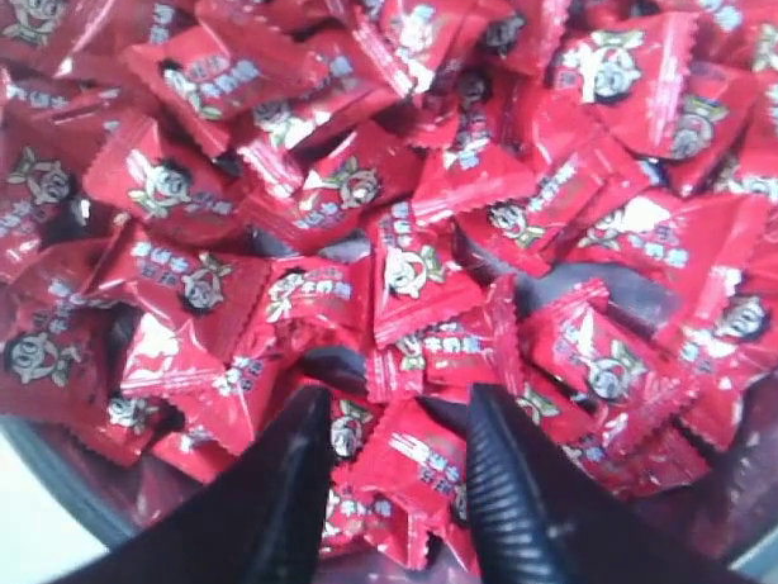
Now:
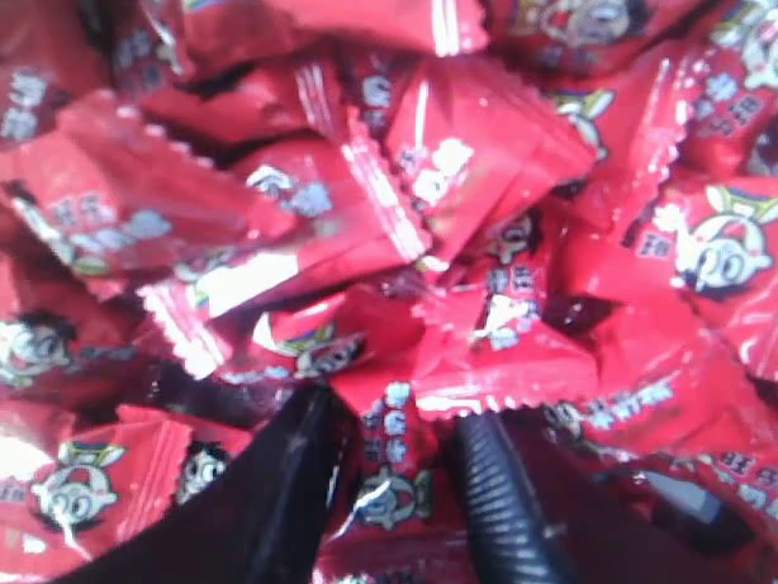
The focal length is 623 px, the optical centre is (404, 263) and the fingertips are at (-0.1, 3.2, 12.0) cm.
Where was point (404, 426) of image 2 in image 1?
[409, 228]
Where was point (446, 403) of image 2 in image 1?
[436, 212]
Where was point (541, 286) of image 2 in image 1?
[492, 126]
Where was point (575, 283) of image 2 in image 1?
[518, 123]
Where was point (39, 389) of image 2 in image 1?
[170, 223]
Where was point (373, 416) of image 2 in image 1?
[384, 222]
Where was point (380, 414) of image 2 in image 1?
[390, 222]
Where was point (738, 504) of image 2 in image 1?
[645, 259]
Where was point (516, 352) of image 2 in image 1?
[478, 170]
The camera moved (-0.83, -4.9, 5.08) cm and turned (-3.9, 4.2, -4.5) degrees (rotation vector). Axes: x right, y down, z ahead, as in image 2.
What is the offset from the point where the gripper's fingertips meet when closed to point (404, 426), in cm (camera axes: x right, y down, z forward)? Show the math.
Same point in image 1: (409, 228)
Lens distortion: small
With the camera's turn undone = (409, 228) rotated by (3.9, -4.2, 4.5) degrees = (368, 184)
Shift in y = 184 - 426 = -242 px
Pixels from centre = 184 - 263 = -79 px
Depth = (focal length * move down - pixels from centre * move ahead) / shift = (623 * (-4.9) - (-79) * 5.08) / (-242) = (-3052.7 - (-401.32)) / (-242) = -2651.38 / (-242) = 11.0 cm
Right of the camera = (x - centre x) * depth / focal length = (404 - 404) * 11.0 / 623 = 0.0 cm
Down from the camera = (y - centre y) * depth / focal length = (426 - 263) * 11.0 / 623 = 2.9 cm
Offset = (right, down, depth) - fingertips = (0.0, 2.9, 11.0) - (-0.1, 3.2, 12.0) = (0.1, -0.3, -1.0) cm
Between the fingers? yes
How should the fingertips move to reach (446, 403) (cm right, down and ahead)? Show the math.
Same point in image 1: (436, 212)
Lens distortion: small
With the camera's turn undone = (436, 212) rotated by (3.9, -4.2, 4.5) degrees = (396, 170)
Shift in y = 170 - 403 = -233 px
Pixels from centre = 170 - 263 = -93 px
Depth = (focal length * move down - pixels from centre * move ahead) / shift = (623 * (-4.9) - (-93) * 5.08) / (-233) = (-3052.7 - (-472.44)) / (-233) = -2580.26 / (-233) = 11.1 cm
Right of the camera = (x - centre x) * depth / focal length = (446 - 404) * 11.1 / 623 = 0.7 cm
Down from the camera = (y - centre y) * depth / focal length = (403 - 263) * 11.1 / 623 = 2.5 cm
Offset = (right, down, depth) - fingertips = (0.7, 2.5, 11.1) - (-0.1, 3.2, 12.0) = (0.8, -0.7, -0.9) cm
Between the fingers? yes
